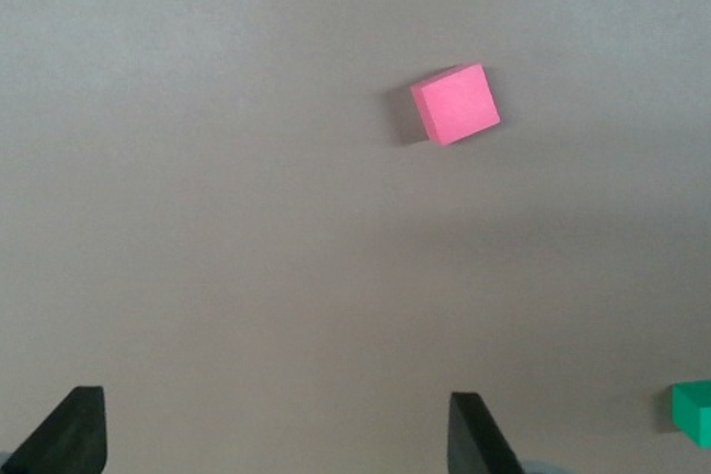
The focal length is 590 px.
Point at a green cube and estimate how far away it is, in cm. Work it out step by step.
Position in the image: (707, 409)
Opposite edges: (709, 381), (709, 447)
Apparent span = 447 − 381 = 66 px
Real span ≈ 7.2 cm
Depth = focal length × real span ÷ apparent span = 590 × 7.2 ÷ 66 = 64.4 cm
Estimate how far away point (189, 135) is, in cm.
61.3
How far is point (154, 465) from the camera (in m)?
0.696
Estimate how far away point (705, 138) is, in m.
0.610
